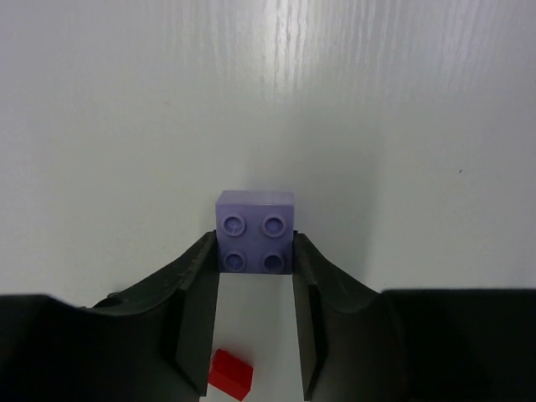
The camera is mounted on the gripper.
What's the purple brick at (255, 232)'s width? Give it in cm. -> 3.1 cm, roughly.
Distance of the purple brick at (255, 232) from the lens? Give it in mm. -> Around 131 mm.
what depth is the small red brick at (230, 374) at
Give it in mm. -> 175 mm from the camera.
